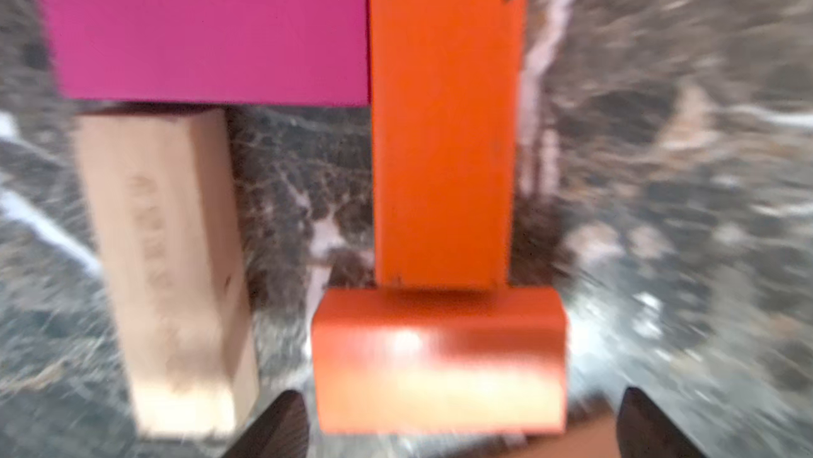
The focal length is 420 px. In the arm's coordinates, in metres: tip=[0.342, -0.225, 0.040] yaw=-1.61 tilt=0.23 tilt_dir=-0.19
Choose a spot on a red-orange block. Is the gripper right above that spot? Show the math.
Red-orange block: pixel (423, 359)
Where the gripper would land: (456, 395)
Error right in the picture: about -0.007 m
Error up in the picture: about 0.009 m
Picture right, in the arm's axes = (cos(yaw), sin(yaw)) = (cos(-1.61), sin(-1.61)) = (-0.039, -0.999)
Picture up, in the arm's axes = (-sin(yaw), cos(yaw)) = (0.999, -0.039)
Move = error right * picture right + error up * picture up = -0.007 * (-0.039, -0.999) + 0.009 * (0.999, -0.039) = (0.009, 0.007) m
Goal = tip + move = (0.342, -0.225) + (0.009, 0.007) = (0.351, -0.218) m
Length of the move = sqrt(0.009^2 + 0.007^2) = 0.011 m
Lined up (within 0.02 m)? 0.011 < 0.02, so yes
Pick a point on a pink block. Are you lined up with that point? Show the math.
Pink block: pixel (192, 17)
Where the gripper would land: (456, 395)
Error right in the picture: about -0.049 m
Error up in the picture: about 0.078 m
Picture right, in the arm's axes = (cos(yaw), sin(yaw)) = (cos(-1.61), sin(-1.61)) = (-0.039, -0.999)
Picture up, in the arm's axes = (-sin(yaw), cos(yaw)) = (0.999, -0.039)
Move = error right * picture right + error up * picture up = -0.049 * (-0.039, -0.999) + 0.078 * (0.999, -0.039) = (0.080, 0.046) m
Goal = tip + move = (0.342, -0.225) + (0.080, 0.046) = (0.422, -0.179) m
Length of the move = sqrt(0.080^2 + 0.046^2) = 0.092 m
Lined up (within 0.02 m)? 0.092 >= 0.02, so no
